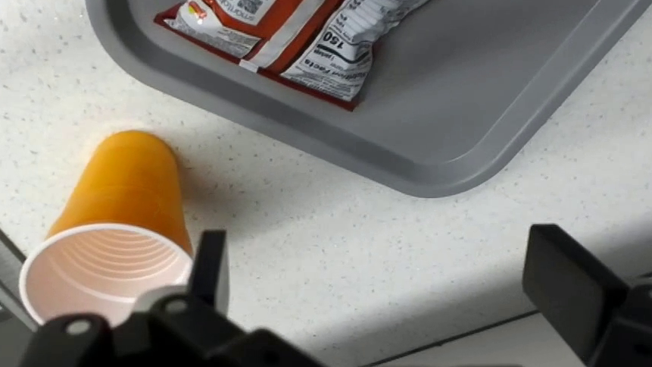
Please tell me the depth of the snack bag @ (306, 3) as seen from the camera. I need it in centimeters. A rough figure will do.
28 cm.

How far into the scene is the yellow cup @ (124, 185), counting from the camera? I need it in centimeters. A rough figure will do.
30 cm.

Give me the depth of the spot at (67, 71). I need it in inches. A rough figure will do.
13 in.

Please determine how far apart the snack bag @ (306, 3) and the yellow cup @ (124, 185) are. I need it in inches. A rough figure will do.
5 in.

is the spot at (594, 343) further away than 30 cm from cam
No.

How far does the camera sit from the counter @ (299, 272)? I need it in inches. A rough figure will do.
18 in.

